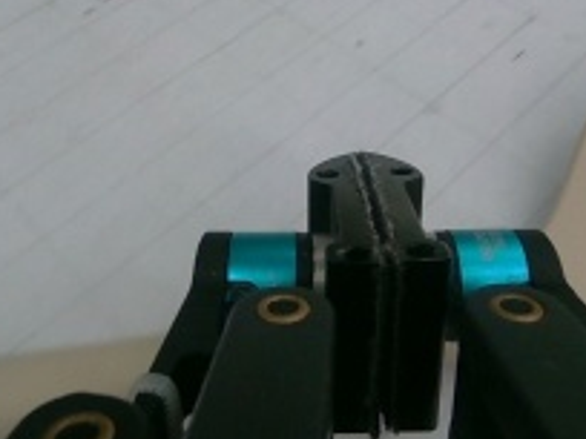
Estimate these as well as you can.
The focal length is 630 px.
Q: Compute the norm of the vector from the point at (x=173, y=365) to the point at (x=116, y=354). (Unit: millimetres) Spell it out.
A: fifty-one millimetres
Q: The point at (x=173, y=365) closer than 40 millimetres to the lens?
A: no
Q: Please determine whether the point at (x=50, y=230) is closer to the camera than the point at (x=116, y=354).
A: no
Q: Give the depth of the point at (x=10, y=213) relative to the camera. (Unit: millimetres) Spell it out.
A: one hundred fifty-two millimetres
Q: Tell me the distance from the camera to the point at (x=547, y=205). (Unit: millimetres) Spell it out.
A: one hundred forty-three millimetres
